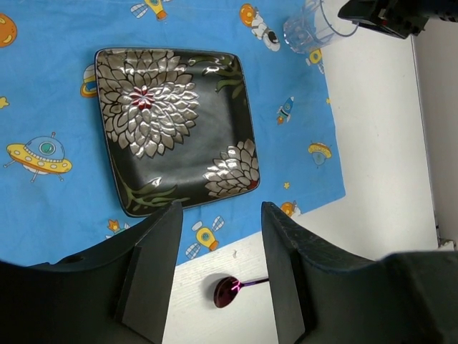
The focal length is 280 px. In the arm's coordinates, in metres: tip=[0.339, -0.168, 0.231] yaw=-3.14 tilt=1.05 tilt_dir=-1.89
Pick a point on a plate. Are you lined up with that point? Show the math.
Plate: pixel (175, 107)
Where the gripper would land, going straight down: (143, 201)
Gap right in the picture ≈ 0.038 m
Gap up in the picture ≈ 0.118 m
Picture right, in the arm's axes = (cos(yaw), sin(yaw)) = (cos(-3.14), sin(-3.14)) = (-1.000, -0.002)
Picture up, in the arm's axes = (-sin(yaw), cos(yaw)) = (0.002, -1.000)
Move = gap right · picture right + gap up · picture up = 0.038 · (-1.000, -0.002) + 0.118 · (0.002, -1.000) = (-0.038, -0.118) m
Goal = tip + move = (0.339, -0.168) + (-0.038, -0.118) = (0.301, -0.286) m
Length of the move = √((-0.038)² + (-0.118)²) = 0.124 m
Lined up (within 0.02 m)? 0.124 ≥ 0.02, so no
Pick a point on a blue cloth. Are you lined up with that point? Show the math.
Blue cloth: pixel (53, 218)
Where the gripper would land, going straight down: (143, 201)
Gap right in the picture ≈ -0.090 m
Gap up in the picture ≈ -0.017 m
Picture right, in the arm's axes = (cos(yaw), sin(yaw)) = (cos(-3.14), sin(-3.14)) = (-1.000, -0.002)
Picture up, in the arm's axes = (-sin(yaw), cos(yaw)) = (0.002, -1.000)
Move = gap right · picture right + gap up · picture up = -0.090 · (-1.000, -0.002) + (-0.017) · (0.002, -1.000) = (0.090, 0.017) m
Goal = tip + move = (0.339, -0.168) + (0.090, 0.017) = (0.429, -0.151) m
Length of the move = √(0.090² + 0.017²) = 0.092 m
Lined up (within 0.02 m)? 0.092 ≥ 0.02, so no
